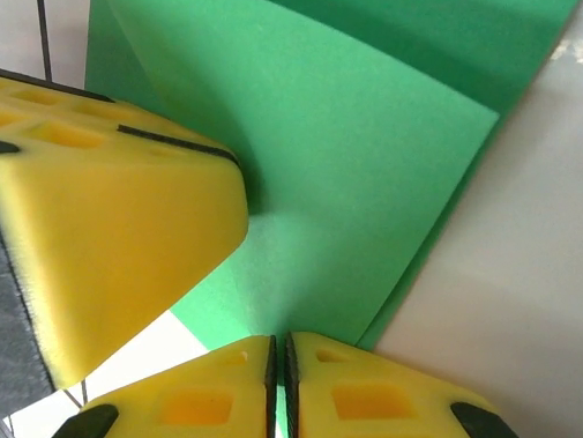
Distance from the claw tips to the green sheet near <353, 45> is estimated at 6.2 cm.
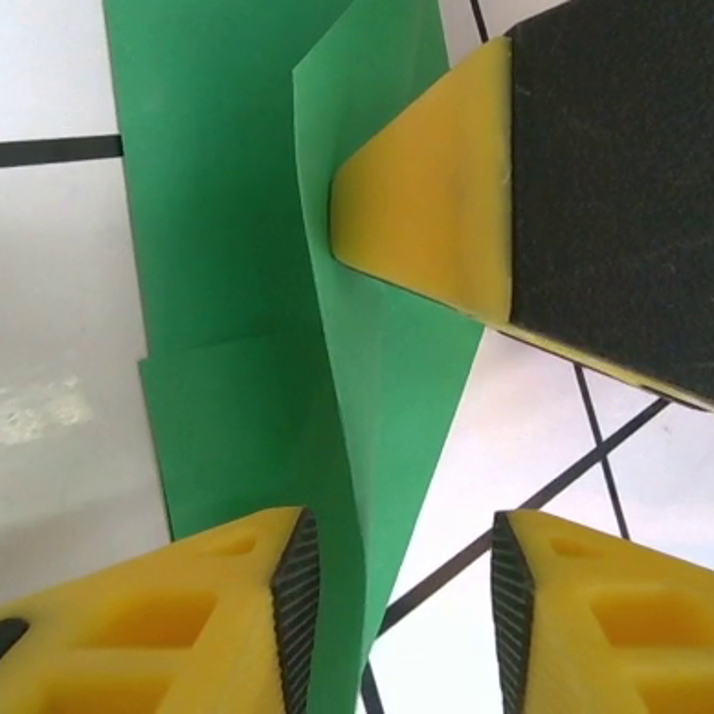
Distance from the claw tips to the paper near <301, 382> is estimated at 5.2 cm.
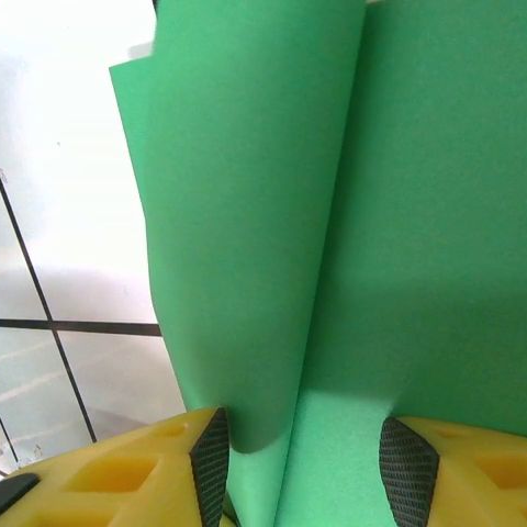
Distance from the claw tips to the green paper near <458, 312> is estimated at 4.4 cm.
